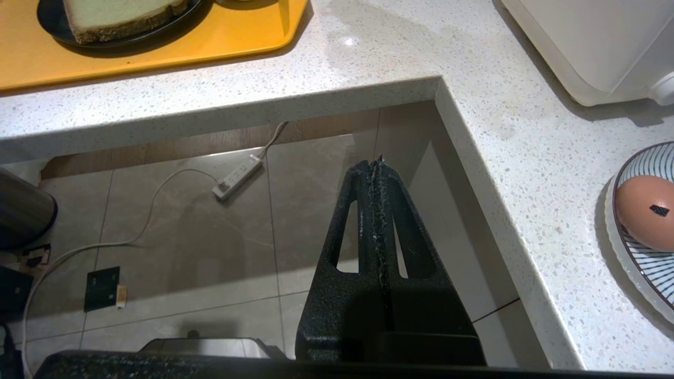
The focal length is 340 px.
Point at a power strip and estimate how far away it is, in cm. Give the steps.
Position in the image: (223, 190)
Endpoints: (216, 196), (257, 156)
Size in the image = √((257 - 216)² + (196 - 156)²) = 57 px
True size ≈ 21.1 cm
Distance = focal length × true size / size in the image = 340 × 21.1 / 57 = 125.9 cm
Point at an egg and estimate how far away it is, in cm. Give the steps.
Position in the image: (644, 195)
Endpoints: (644, 176), (644, 245)
Size in the image = 245 - 176 = 69 px
True size ≈ 5.0 cm
Distance = focal length × true size / size in the image = 340 × 5.0 / 69 = 24.6 cm
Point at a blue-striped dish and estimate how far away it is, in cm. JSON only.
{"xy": [646, 263], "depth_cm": 24.8}
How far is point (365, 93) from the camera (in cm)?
37.0
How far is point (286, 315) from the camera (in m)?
1.030
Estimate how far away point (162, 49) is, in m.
0.393
